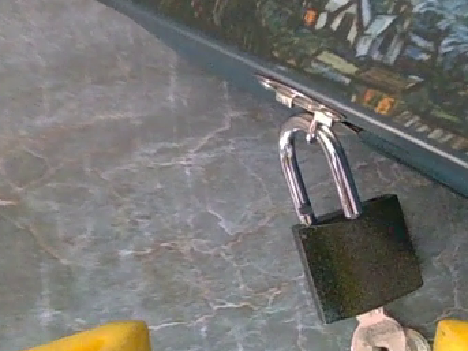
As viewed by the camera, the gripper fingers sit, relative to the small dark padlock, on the left.
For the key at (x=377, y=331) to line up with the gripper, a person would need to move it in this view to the left.
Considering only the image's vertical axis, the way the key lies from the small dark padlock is down.
